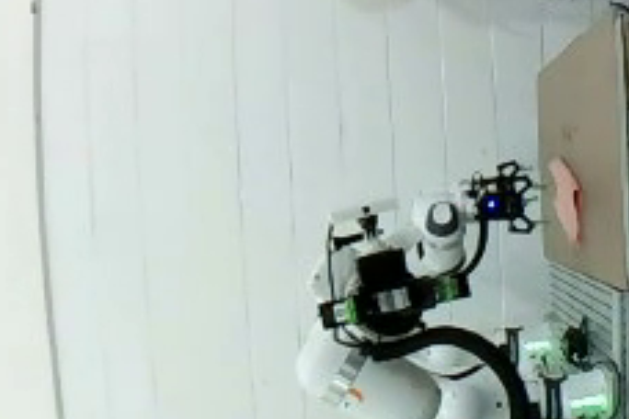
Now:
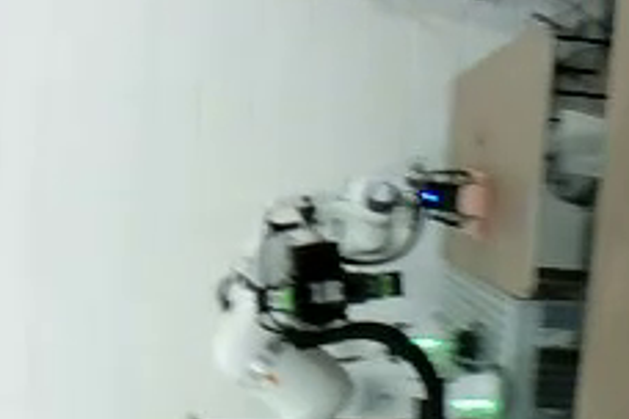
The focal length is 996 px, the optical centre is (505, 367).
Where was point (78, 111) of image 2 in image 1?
[169, 153]
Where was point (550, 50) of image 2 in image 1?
[623, 36]
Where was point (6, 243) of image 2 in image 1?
[114, 290]
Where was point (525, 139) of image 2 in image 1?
[610, 128]
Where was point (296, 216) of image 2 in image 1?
[358, 227]
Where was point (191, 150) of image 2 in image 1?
[287, 178]
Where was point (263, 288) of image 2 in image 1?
[330, 302]
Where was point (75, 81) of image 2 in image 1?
[163, 124]
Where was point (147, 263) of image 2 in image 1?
[256, 294]
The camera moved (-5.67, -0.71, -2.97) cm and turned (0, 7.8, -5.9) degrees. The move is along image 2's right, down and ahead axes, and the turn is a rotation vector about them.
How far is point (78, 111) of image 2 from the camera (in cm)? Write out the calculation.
Match in image 1: (169, 153)
Lens distortion: too large to triangulate
Estimated depth ≈ 317.1 cm
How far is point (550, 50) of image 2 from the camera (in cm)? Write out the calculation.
Match in image 1: (623, 36)
Lens distortion: too large to triangulate
Estimated depth ≈ 201.1 cm
